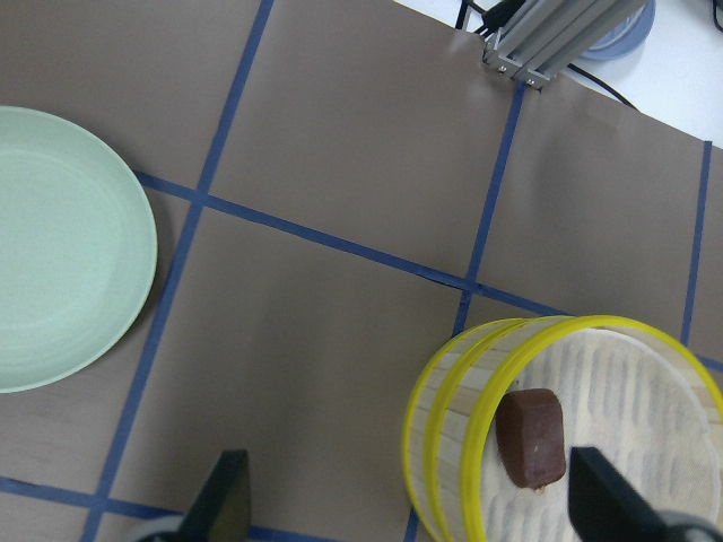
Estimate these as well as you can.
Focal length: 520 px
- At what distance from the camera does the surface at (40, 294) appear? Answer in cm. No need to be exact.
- I'd say 38 centimeters.
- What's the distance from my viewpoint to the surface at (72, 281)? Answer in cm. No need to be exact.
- It's about 39 centimeters away.
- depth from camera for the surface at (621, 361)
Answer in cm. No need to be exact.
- The depth is 41 centimeters.
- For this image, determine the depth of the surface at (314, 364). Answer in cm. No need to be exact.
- The surface at (314, 364) sits about 43 centimeters away.
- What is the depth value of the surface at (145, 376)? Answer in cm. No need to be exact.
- Estimated at 40 centimeters.
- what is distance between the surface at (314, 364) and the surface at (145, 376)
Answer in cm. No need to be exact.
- That's roughly 13 centimeters.
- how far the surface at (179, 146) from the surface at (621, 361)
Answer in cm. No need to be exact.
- Best guess: 39 centimeters.
